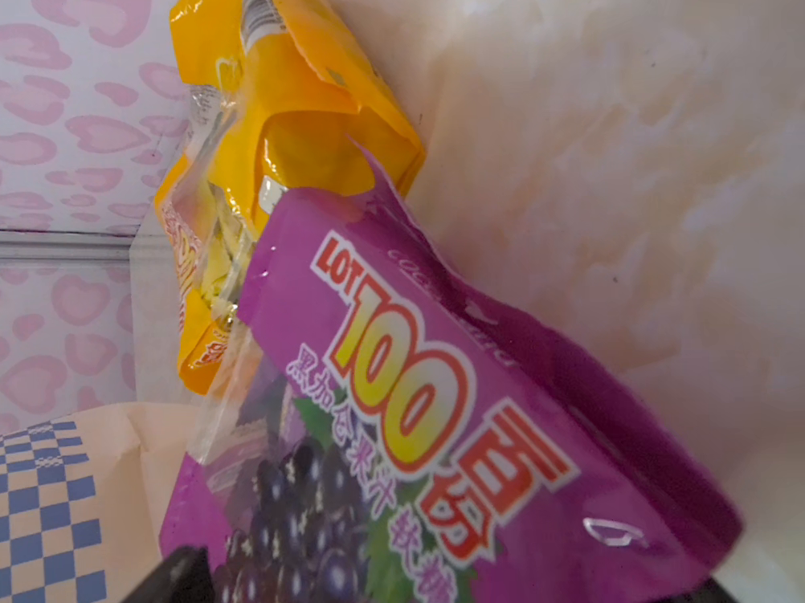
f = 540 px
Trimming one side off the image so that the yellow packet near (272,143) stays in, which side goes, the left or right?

right

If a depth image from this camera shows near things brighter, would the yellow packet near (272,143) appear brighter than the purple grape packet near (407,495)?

no

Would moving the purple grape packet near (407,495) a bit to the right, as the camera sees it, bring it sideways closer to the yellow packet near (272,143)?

no

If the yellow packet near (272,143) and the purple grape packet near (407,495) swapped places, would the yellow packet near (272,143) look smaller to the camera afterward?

no

